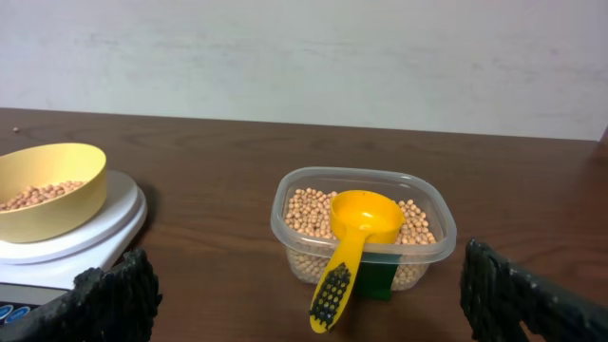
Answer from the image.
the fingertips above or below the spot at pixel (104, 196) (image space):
below
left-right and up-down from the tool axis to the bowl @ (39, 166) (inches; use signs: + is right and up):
-11.1, -2.4
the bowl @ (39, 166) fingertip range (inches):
14.4
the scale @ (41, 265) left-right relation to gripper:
left
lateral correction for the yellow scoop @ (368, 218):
right
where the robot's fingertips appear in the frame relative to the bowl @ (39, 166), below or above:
below
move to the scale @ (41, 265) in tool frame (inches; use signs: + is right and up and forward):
-9.1, -4.7, 5.4
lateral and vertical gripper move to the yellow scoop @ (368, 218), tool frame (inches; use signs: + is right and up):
2.4, -3.5
